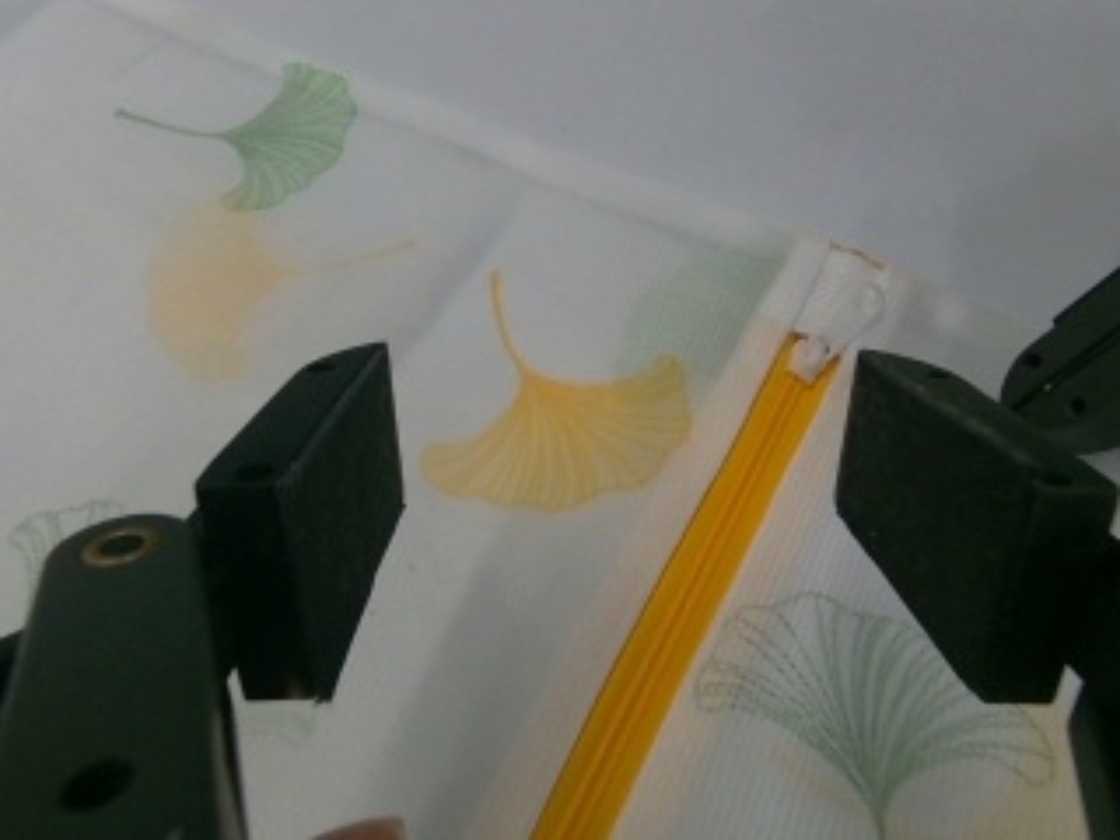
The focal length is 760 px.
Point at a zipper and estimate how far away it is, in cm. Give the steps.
Position in the image: (687, 593)
Opposite edges: (682, 538), (735, 566)
Size in pixels = √((735 - 682)² + (566 - 538)²) = 60 px
Actual size ≈ 1.1 cm
Depth = focal length · actual size / size in pixels = 760 · 1.1 / 60 = 13.9 cm
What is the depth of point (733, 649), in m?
0.13
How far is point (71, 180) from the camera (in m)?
0.19
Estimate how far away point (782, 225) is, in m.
0.18
